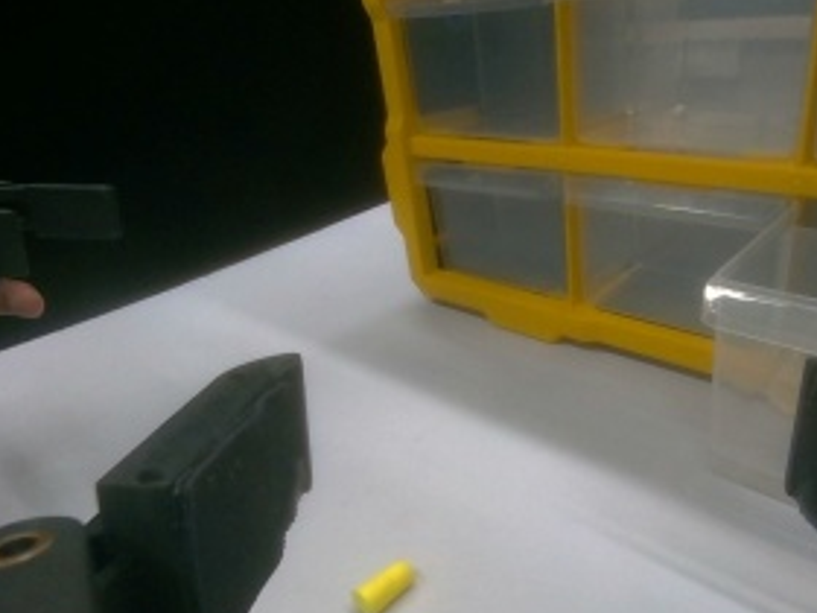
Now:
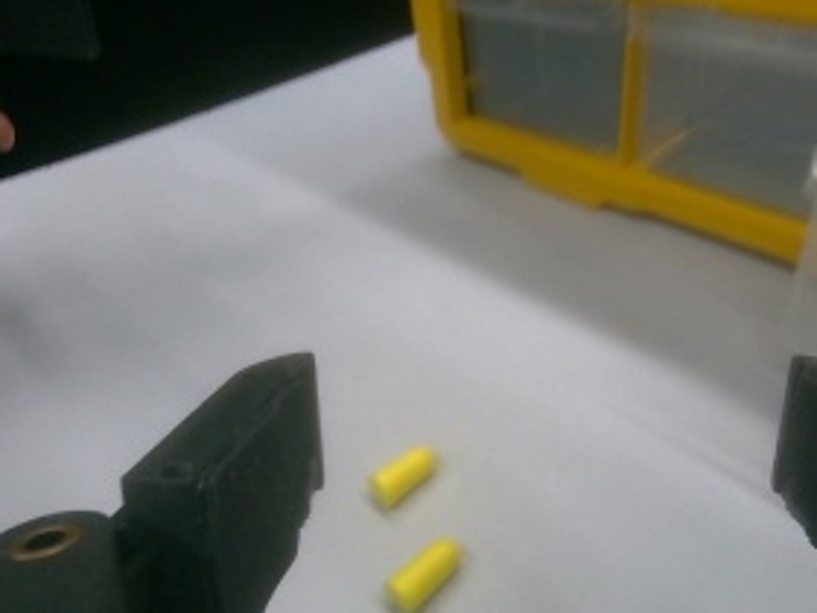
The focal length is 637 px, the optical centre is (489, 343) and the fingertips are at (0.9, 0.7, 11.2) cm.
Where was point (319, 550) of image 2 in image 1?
out of view
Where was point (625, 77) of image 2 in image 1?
[568, 233]
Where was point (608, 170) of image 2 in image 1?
[561, 309]
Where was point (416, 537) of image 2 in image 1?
out of view
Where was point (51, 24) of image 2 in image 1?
[89, 218]
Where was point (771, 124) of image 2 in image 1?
[692, 263]
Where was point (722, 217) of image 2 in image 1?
[661, 343]
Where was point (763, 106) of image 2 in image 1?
[683, 250]
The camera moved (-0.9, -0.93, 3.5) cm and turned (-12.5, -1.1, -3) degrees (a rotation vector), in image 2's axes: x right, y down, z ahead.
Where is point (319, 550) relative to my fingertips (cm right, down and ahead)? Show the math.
Match in image 1: out of view, so can't triangulate
Depth ≈ 20.6 cm
Right of the camera = (x − centre x) × depth ÷ focal length = (319 − 489) × 20.6 ÷ 637 = -5.5 cm
Down from the camera = (y − centre y) × depth ÷ focal length = (550 − 343) × 20.6 ÷ 637 = 6.7 cm
From the fingertips = (right, down, depth) − fingertips = (-5.5, 6.7, 20.6) − (0.9, 0.7, 11.2) = (-6.4, 6.0, 9.4) cm
If I closed now, would that point be between the fingertips? no
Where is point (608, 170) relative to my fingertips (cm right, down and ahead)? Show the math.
Match in image 1: (561, 309)
Lens distortion: small
Corrected for the turn = (561, 309) rotated by (12.5, 1.1, 3) degrees = (582, 170)
Parallax in x = 582 − 608 = -26 px
Pixels from centre = 582 − 489 = 93 px
Depth = (focal length × move right − pixels from centre × move ahead) ÷ parallax = (637 × (-0.9) − 93 × 3.5) ÷ (-26) = (-573.3 − 325.5) ÷ (-26) = -898.8 ÷ (-26) = 34.6 cm
Right of the camera = (x − centre x) × depth ÷ focal length = (608 − 489) × 34.6 ÷ 637 = 6.5 cm
Down from the camera = (y − centre y) × depth ÷ focal length = (170 − 343) × 34.6 ÷ 637 = -9.4 cm
From the fingertips = (right, down, depth) − fingertips = (6.5, -9.4, 34.6) − (0.9, 0.7, 11.2) = (5.6, -10.1, 23.4) cm
If I closed now, would that point be between the fingertips? no
